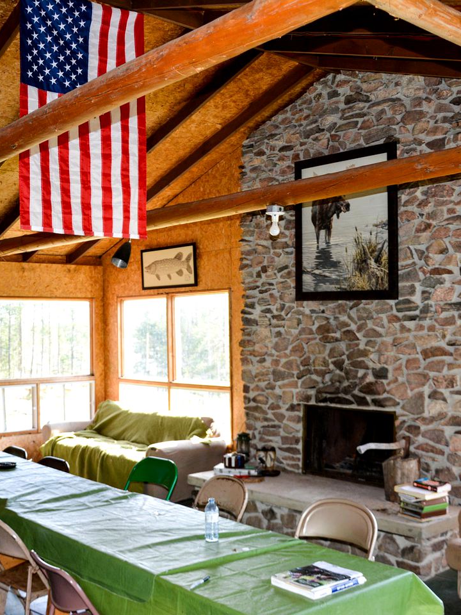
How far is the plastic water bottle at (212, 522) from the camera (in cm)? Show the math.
Opposite edges: (211, 497), (212, 542)
Actual size ≈ 23.3 cm
Apparent size = sqrt((212 - 211)^2 + (542 - 497)^2) = 45 px
Focal length ≈ 670 px
Depth = focal length * actual size / apparent size = 670 * 23.3 / 45 = 346.9 cm
